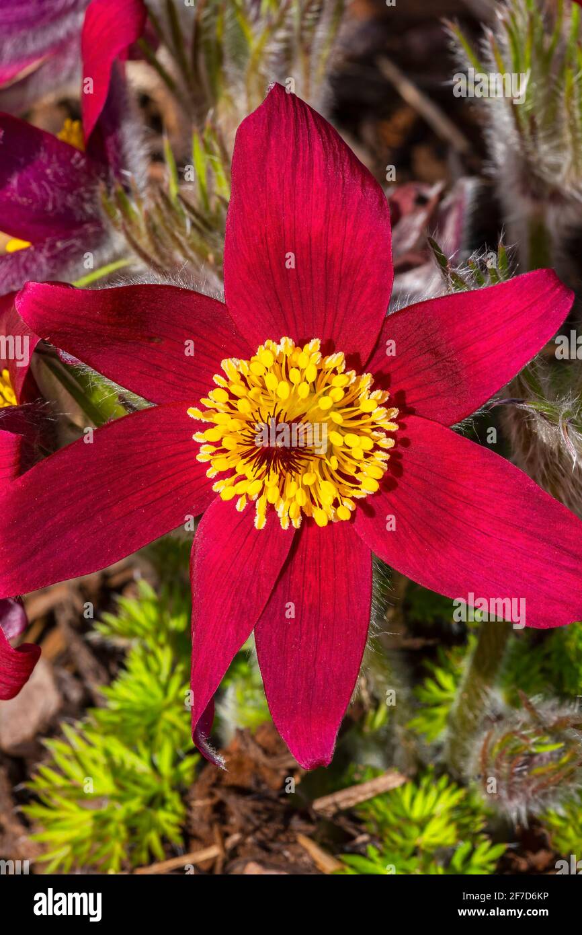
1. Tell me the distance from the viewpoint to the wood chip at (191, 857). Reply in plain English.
Its depth is about 22.2 centimetres.
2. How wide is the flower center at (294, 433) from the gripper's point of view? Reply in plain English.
My estimate is 2.5 centimetres.
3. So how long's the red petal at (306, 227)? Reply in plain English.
It comes to about 3.4 centimetres.
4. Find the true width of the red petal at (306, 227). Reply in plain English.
I'd estimate 2.1 centimetres.
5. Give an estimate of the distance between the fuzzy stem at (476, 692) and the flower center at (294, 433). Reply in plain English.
6.2 centimetres
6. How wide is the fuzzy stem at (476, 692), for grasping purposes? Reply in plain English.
Close to 0.5 centimetres.
